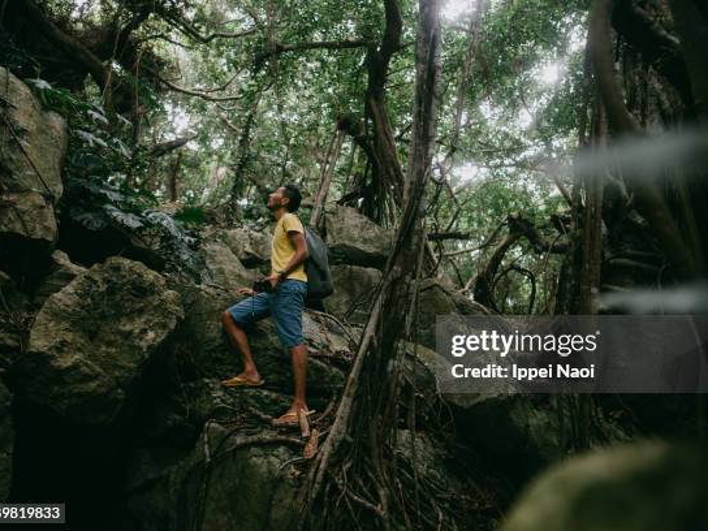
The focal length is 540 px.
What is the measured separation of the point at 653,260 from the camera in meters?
4.39

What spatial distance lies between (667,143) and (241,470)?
276 centimetres

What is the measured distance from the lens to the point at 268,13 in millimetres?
6768

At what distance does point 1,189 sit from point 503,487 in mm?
4197

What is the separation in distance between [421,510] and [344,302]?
3.25 meters

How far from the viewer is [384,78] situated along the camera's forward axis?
22.2 feet

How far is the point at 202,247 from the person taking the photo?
576 centimetres

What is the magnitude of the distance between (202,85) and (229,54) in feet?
9.16

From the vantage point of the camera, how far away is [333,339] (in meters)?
4.75

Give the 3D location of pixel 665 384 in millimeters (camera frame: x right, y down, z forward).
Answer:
(2580, 985, 4408)

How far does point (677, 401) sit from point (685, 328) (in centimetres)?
82

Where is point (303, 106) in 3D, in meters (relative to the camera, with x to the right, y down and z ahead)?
(-0.83, -2.65, 8.98)

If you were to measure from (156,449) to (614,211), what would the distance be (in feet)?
13.6

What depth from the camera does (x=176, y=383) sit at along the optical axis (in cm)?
386

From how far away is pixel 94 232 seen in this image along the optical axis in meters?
4.77

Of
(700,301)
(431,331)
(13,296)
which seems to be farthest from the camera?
(431,331)

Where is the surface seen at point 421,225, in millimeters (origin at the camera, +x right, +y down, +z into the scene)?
(434, -257, 3479)

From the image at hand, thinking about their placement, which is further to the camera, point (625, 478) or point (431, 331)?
point (431, 331)

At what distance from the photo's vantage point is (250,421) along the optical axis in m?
3.53

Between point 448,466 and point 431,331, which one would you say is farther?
point 431,331

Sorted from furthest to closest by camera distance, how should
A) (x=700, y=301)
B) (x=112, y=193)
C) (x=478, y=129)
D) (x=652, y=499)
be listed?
(x=478, y=129), (x=112, y=193), (x=700, y=301), (x=652, y=499)

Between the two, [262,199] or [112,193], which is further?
[262,199]

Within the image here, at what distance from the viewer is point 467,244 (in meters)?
11.0
